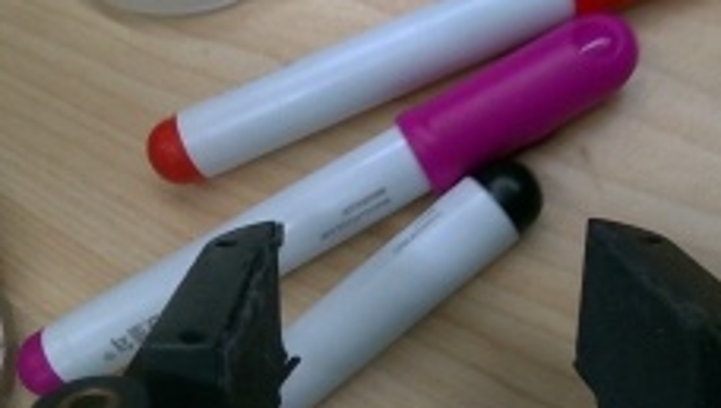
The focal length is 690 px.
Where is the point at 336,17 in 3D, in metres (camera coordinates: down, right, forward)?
(-0.042, -0.005, 0.157)

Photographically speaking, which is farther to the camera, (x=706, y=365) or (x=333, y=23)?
(x=333, y=23)

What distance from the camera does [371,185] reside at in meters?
0.131

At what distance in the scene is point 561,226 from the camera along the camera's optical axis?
135 millimetres

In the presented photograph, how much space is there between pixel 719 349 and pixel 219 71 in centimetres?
12.4

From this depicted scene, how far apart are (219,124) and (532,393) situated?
0.265 ft

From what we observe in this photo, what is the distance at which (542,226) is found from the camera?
0.135 metres

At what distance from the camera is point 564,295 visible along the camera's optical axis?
13.1 centimetres

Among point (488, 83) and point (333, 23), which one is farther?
point (333, 23)

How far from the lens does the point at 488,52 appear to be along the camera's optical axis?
0.138 m

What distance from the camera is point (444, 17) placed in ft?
0.448

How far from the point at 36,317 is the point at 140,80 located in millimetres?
59

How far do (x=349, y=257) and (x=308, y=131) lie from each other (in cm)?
2.8

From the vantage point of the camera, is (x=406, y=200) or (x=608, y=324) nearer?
(x=608, y=324)

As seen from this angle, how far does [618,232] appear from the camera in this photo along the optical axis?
0.302 ft

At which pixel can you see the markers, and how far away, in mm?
(403, 52), 138 mm

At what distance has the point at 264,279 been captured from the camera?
0.086 meters

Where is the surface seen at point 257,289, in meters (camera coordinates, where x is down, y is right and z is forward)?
(0.010, -0.012, 0.083)
